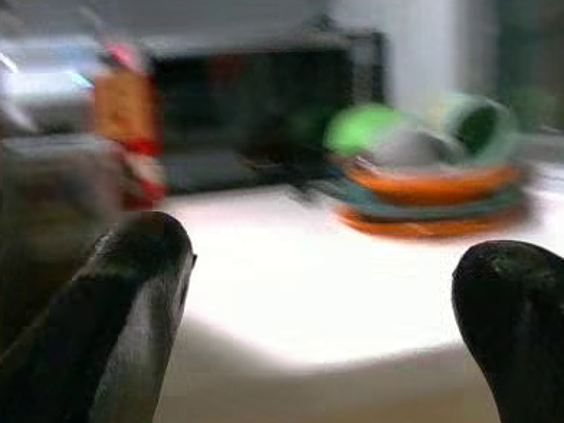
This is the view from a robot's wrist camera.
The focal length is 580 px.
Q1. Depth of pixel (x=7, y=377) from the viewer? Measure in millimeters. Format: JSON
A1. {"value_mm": 62}

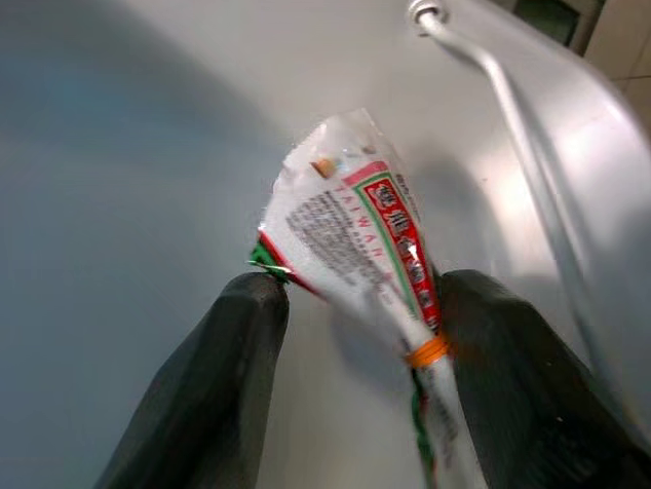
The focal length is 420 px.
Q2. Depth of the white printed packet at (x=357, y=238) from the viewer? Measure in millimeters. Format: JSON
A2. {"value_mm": 93}

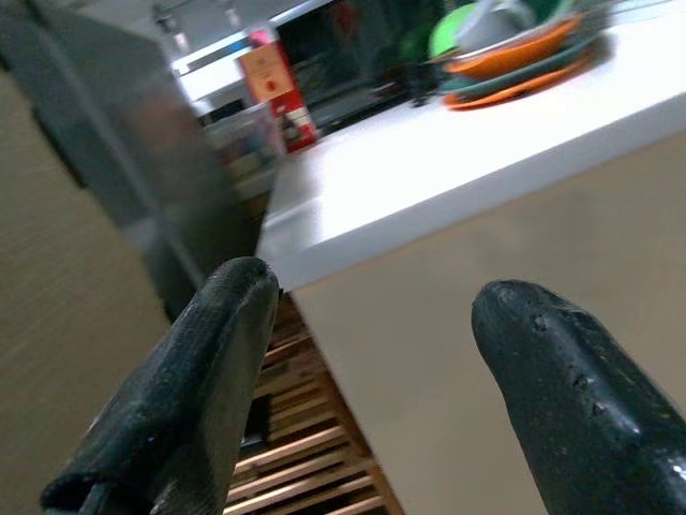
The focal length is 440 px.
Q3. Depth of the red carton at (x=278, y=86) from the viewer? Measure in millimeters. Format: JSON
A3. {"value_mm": 880}

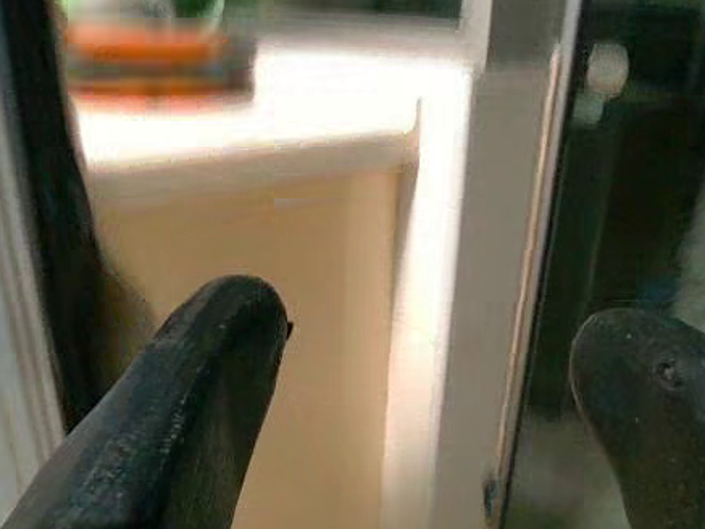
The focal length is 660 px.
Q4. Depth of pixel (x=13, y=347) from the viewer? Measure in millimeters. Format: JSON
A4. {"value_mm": 210}

